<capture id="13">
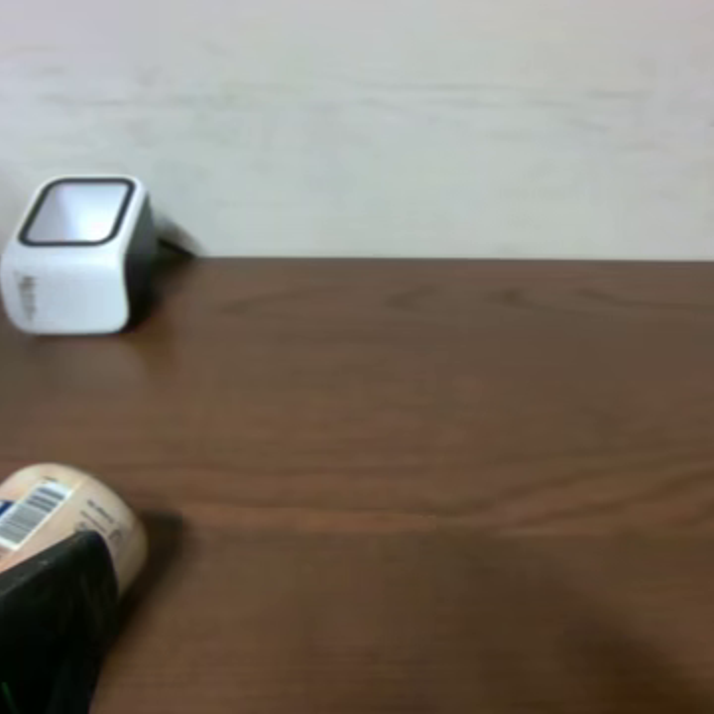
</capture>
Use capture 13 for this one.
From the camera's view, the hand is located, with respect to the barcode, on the right.
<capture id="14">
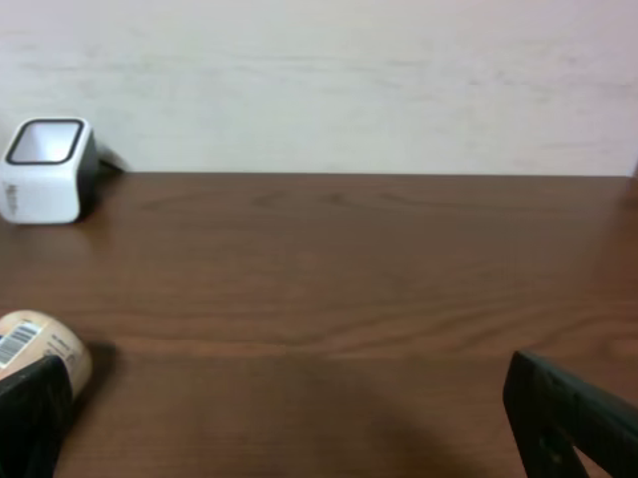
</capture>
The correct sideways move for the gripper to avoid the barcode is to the right.
